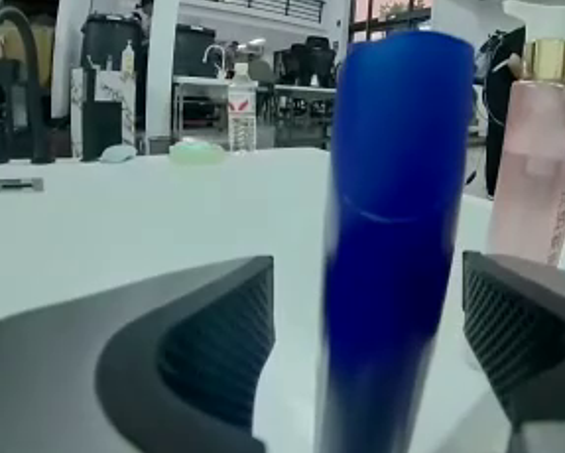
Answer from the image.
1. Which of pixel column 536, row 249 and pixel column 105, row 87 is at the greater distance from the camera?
pixel column 105, row 87
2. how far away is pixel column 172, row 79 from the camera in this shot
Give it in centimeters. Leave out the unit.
242.7
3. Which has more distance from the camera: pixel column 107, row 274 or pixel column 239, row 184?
pixel column 239, row 184
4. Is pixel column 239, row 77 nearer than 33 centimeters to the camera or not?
no
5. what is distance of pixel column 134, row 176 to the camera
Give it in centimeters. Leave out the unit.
56.4
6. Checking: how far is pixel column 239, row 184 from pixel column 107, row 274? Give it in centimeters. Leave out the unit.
30.9
